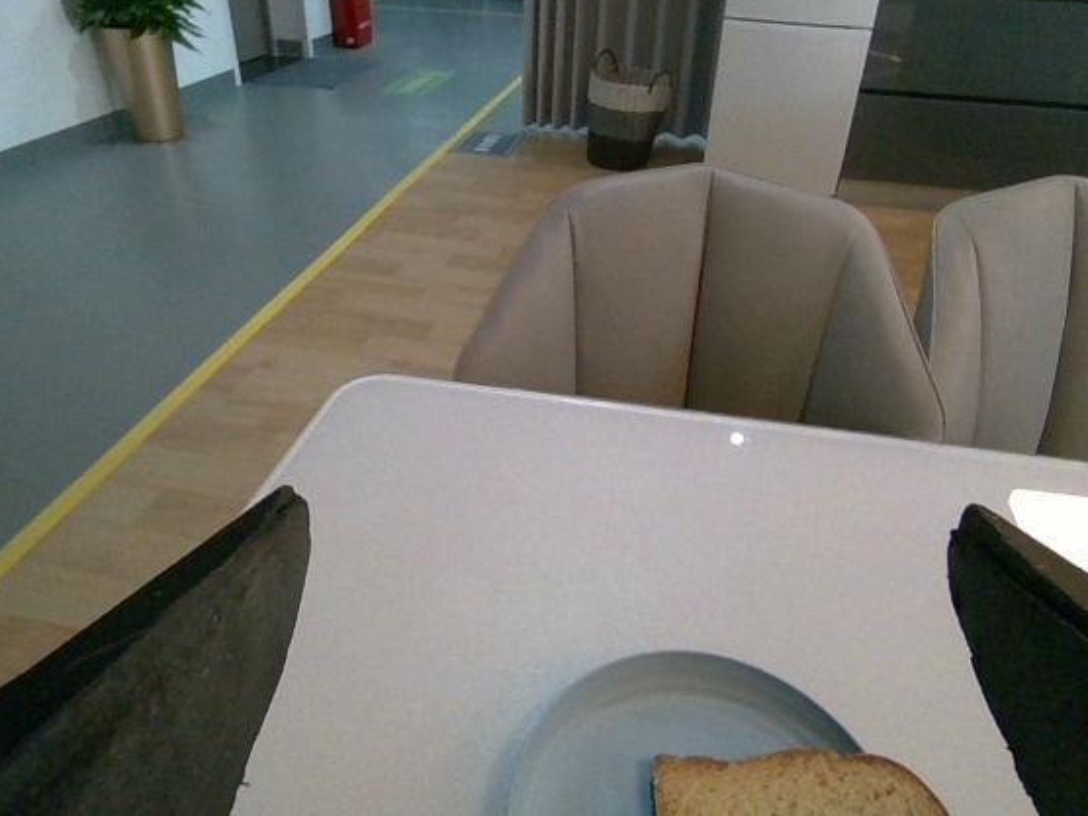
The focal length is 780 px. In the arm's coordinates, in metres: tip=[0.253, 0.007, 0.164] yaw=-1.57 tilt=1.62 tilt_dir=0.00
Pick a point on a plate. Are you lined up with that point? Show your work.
Plate: at (644, 707)
Spot straight below the gripper: below the picture
Gap right in the picture: about 0.056 m
Gap up in the picture: about 0.230 m
Picture right, in the arm's axes = (cos(yaw), sin(yaw)) = (cos(-1.57), sin(-1.57)) = (0.001, -1.000)
Picture up, in the arm's axes = (-sin(yaw), cos(yaw)) = (1.000, 0.001)
Move = gap right * picture right + gap up * picture up = 0.056 * (0.001, -1.000) + 0.230 * (1.000, 0.001) = (0.230, -0.056) m
Goal = tip + move = (0.253, 0.007) + (0.230, -0.056) = (0.483, -0.049) m
Length of the move = sqrt(0.230^2 + (-0.056)^2) = 0.237 m
Lined up (within 0.02 m)? 0.237 >= 0.02, so no
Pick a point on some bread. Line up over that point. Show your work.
Bread: at (787, 781)
Spot straight below the gripper: below the picture
Gap right in the picture: about 0.110 m
Gap up in the picture: about 0.150 m
Picture right, in the arm's axes = (cos(yaw), sin(yaw)) = (cos(-1.57), sin(-1.57)) = (0.001, -1.000)
Picture up, in the arm's axes = (-sin(yaw), cos(yaw)) = (1.000, 0.001)
Move = gap right * picture right + gap up * picture up = 0.110 * (0.001, -1.000) + 0.150 * (1.000, 0.001) = (0.150, -0.110) m
Goal = tip + move = (0.253, 0.007) + (0.150, -0.110) = (0.403, -0.103) m
Length of the move = sqrt(0.150^2 + (-0.110)^2) = 0.186 m
Lined up before the move (within 0.02 m)? 0.186 >= 0.02, so no
